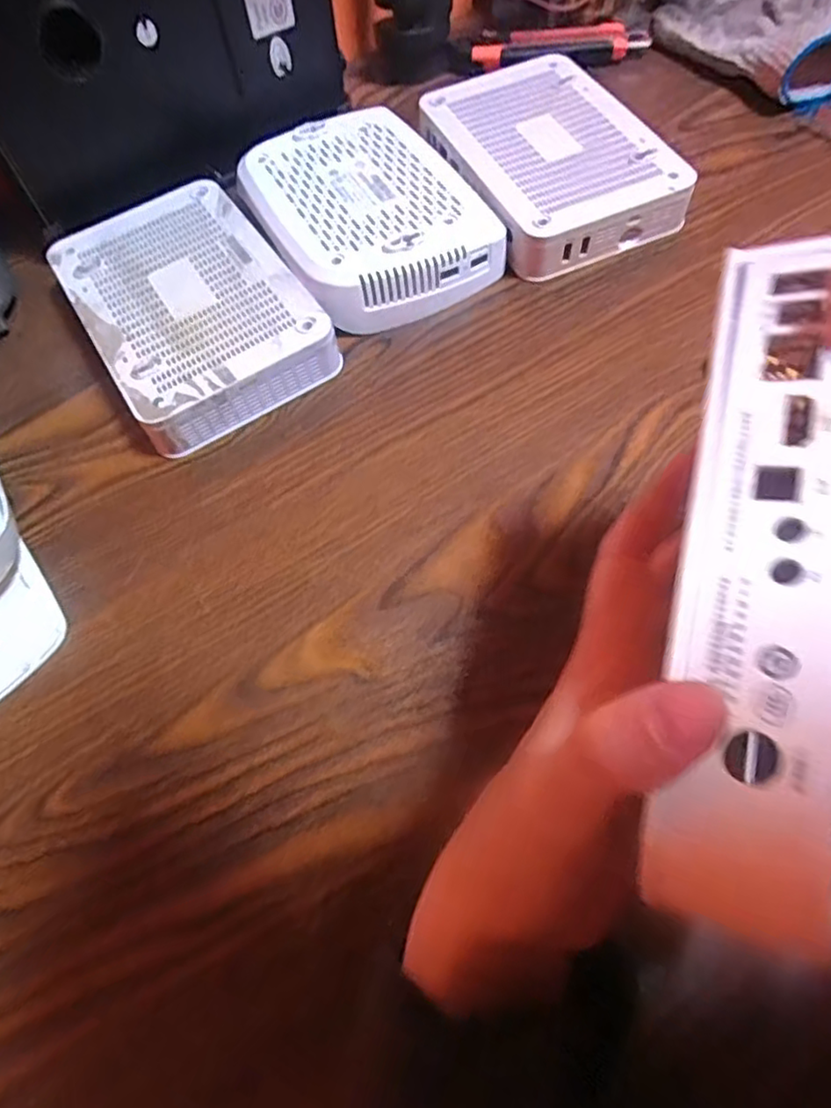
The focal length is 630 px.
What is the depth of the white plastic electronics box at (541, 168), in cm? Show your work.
Edge pixels: (501, 68), (623, 252)
Physical size parallel to the image plane ≈ 15.2 cm
Apparent size = √((623 - 501)² + (252 - 68)²) = 221 px
Depth = focal length × physical size / apparent size = 630 × 15.2 / 221 = 43.3 cm
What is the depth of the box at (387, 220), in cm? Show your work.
Edge pixels: (301, 125), (444, 310)
Physical size parallel to the image plane ≈ 15.1 cm
Apparent size = √((444 - 301)² + (310 - 125)²) = 234 px
Depth = focal length × physical size / apparent size = 630 × 15.1 / 234 = 40.7 cm
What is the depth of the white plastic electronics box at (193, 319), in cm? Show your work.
Edge pixels: (143, 204), (260, 418)
Physical size parallel to the image plane ≈ 15.1 cm
Apparent size = √((260 - 143)² + (418 - 204)²) = 244 px
Depth = focal length × physical size / apparent size = 630 × 15.1 / 244 = 39.0 cm
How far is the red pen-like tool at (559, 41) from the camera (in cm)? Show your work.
Edge pixels: (469, 57), (650, 38)
Physical size parallel to the image plane ≈ 14.3 cm
Apparent size = √((650 - 469)² + (57 - 38)²) = 182 px
Depth = focal length × physical size / apparent size = 630 × 14.3 / 182 = 49.5 cm
